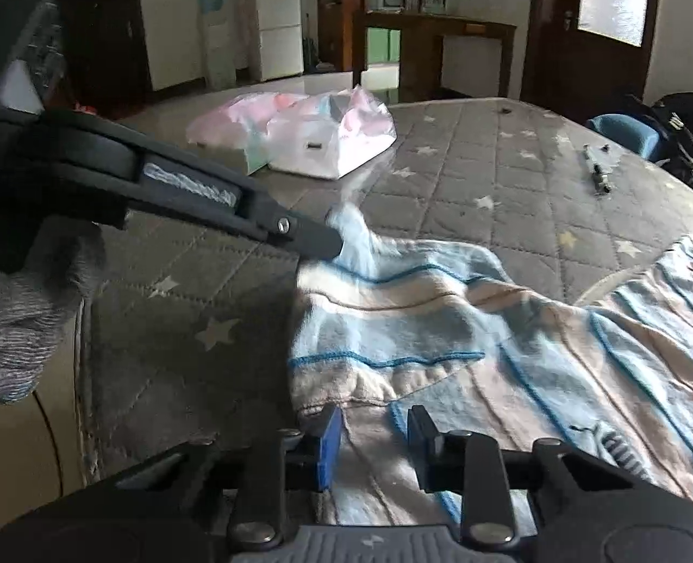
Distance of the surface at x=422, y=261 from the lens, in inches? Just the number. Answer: 9.2
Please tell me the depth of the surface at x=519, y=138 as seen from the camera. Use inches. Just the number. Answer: 18.7
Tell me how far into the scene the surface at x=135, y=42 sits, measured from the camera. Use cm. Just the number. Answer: 349.8
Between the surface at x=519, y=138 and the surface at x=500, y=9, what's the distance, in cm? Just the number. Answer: 245.1
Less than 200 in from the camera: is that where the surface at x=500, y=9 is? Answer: yes
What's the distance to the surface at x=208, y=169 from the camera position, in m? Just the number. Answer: 0.122
